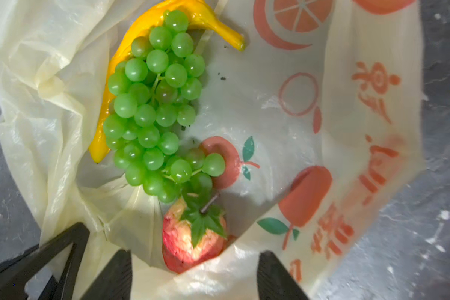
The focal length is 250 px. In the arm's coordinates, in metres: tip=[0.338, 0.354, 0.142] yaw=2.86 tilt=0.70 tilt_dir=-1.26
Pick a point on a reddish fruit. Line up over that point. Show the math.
Reddish fruit: at (181, 255)
Going straight down, the gripper lands at: (257, 196)
Error right in the picture ≈ -0.049 m
Error up in the picture ≈ -0.038 m
Picture right, in the arm's axes = (cos(yaw), sin(yaw)) = (cos(2.86), sin(2.86)) = (-0.961, 0.278)
Picture up, in the arm's axes = (-sin(yaw), cos(yaw)) = (-0.278, -0.961)
Move = error right × picture right + error up × picture up = -0.049 × (-0.961, 0.278) + (-0.038) × (-0.278, -0.961) = (0.058, 0.023) m
New position = tip + move = (0.338, 0.354) + (0.058, 0.023) = (0.396, 0.377) m
Distance to move = √(0.058² + 0.023²) = 0.062 m
Lined up before moving (within 0.02 m)? 0.062 ≥ 0.02, so no
